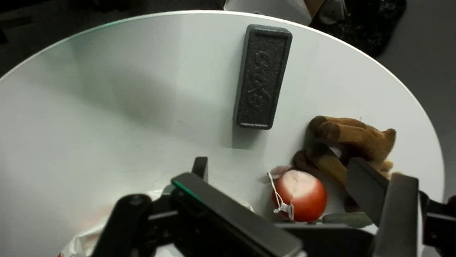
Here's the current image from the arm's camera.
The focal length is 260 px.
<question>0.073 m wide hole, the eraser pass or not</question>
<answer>Yes.</answer>
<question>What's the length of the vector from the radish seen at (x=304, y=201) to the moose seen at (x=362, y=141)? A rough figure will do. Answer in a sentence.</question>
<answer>My estimate is 0.11 m.</answer>
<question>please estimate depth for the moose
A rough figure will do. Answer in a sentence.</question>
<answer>It's roughly 0.35 m from the lens.</answer>
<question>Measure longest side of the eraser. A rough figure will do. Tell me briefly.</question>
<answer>Estimated 0.13 m.</answer>
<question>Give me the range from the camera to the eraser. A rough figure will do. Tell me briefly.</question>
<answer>Estimated at 0.33 m.</answer>
